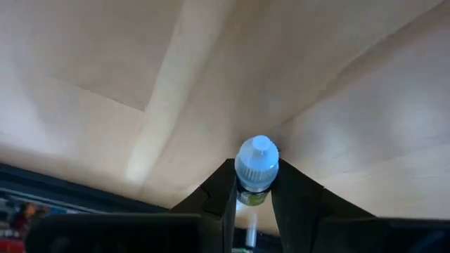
1. Am I right that the white ribbed cap is wider than 3.4 cm?
A) No
B) Yes
A
2. Depth of the white ribbed cap from the viewer?
A) 4 cm
B) 8 cm
C) 13 cm
D) 6 cm
B
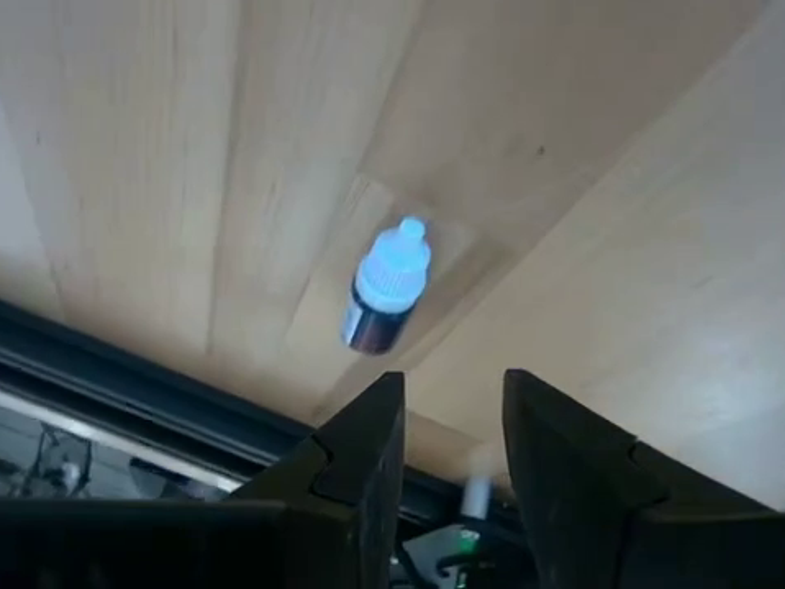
3. Depth of the small bottle located at column 390, row 279 from the viewer?
A) 13 cm
B) 21 cm
A
